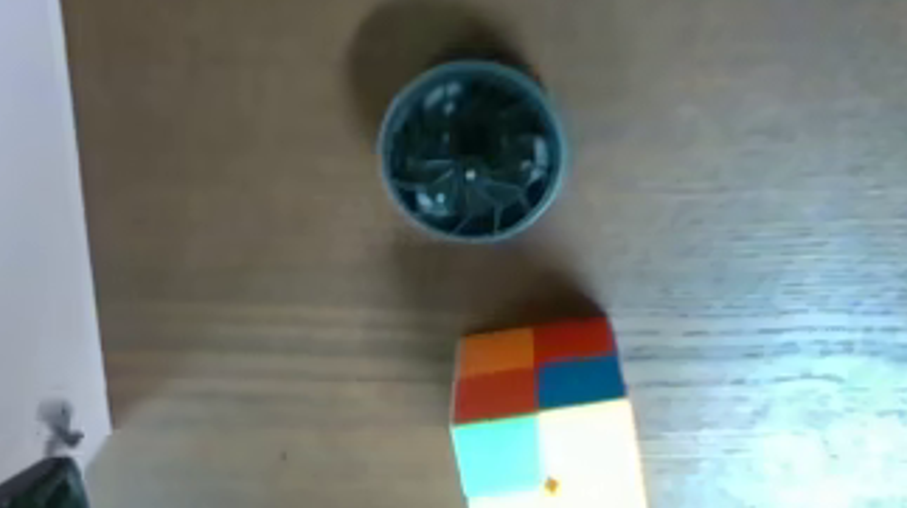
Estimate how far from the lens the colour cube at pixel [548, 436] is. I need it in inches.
Approximately 9.9 inches.
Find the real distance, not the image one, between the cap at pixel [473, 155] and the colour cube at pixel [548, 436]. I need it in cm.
Straight line: 8.1 centimeters.
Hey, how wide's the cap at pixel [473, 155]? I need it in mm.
roughly 51 millimeters
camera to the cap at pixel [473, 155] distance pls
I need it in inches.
Estimated at 9.9 inches.
